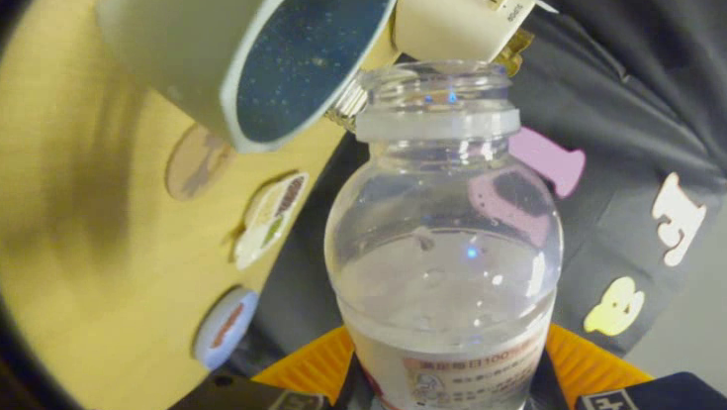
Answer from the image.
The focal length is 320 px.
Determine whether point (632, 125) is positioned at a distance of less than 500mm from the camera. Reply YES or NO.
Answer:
NO
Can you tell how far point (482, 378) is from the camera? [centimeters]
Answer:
roughly 7.5cm
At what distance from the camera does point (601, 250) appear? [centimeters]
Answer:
roughly 79.7cm
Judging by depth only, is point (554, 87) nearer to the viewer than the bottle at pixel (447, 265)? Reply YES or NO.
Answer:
NO
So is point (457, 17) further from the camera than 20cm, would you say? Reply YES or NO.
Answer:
YES
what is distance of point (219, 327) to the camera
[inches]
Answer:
roughly 16.3in
